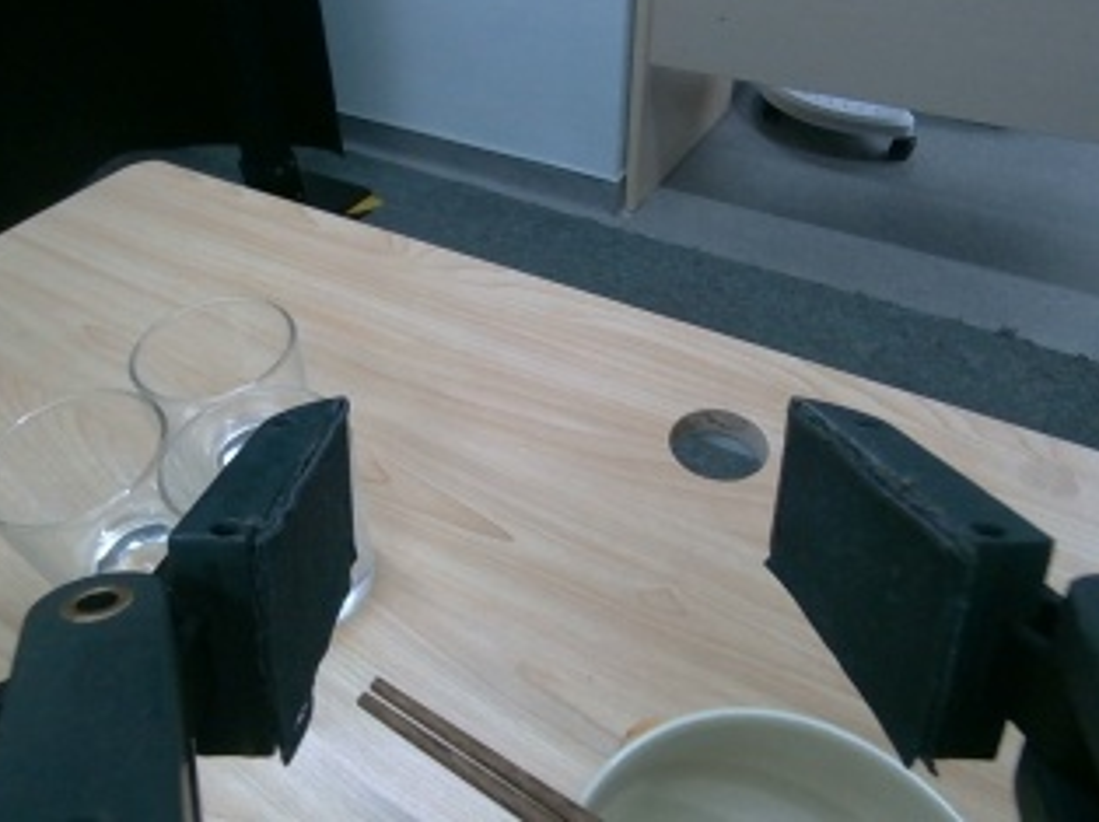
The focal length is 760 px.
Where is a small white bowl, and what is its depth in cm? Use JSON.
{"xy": [729, 760], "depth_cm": 22.9}
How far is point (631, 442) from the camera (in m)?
0.394
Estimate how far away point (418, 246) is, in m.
0.536
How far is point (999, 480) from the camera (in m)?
0.364
